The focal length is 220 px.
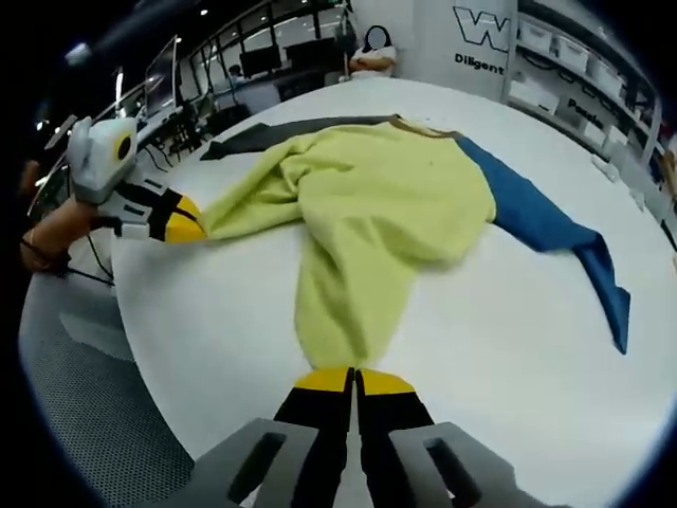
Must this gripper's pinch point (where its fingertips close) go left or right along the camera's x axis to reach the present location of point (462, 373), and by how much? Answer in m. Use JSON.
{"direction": "right", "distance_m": 0.061}

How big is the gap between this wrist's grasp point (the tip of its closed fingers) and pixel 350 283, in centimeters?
4.7

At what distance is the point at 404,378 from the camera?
0.121m

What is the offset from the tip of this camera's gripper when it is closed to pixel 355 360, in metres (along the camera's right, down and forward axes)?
(-0.008, 0.003, 0.000)

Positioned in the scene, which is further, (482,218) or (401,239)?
(482,218)

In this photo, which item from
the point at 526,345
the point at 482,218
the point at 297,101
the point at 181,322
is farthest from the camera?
the point at 297,101

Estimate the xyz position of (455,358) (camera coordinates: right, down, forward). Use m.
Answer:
(0.068, 0.060, 0.124)

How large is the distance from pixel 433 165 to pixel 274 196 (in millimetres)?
192

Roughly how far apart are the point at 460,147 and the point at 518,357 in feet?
0.966

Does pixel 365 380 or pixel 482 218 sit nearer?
pixel 365 380

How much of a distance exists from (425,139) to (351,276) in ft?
0.898

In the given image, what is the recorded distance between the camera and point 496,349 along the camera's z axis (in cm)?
12.4

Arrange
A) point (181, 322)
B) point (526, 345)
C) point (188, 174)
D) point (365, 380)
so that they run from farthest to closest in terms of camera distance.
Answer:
point (188, 174) → point (181, 322) → point (526, 345) → point (365, 380)

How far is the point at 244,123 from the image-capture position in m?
0.470

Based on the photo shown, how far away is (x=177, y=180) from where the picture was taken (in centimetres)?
32.5

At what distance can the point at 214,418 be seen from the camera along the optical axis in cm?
10.9

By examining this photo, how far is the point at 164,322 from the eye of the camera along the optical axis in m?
0.154

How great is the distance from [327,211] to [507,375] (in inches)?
7.13

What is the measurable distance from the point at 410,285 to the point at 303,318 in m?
0.080

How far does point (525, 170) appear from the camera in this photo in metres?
0.254

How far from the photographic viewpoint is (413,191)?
205 millimetres

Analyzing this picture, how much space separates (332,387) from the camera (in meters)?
0.083

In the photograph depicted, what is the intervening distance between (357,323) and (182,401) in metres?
0.157

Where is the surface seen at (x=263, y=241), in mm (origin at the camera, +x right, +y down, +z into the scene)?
(-81, -22, 197)

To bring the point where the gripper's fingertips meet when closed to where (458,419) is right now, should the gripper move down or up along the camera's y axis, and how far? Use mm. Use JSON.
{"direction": "down", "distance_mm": 40}

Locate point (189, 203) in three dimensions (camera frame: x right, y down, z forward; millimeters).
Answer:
(-173, -66, 188)
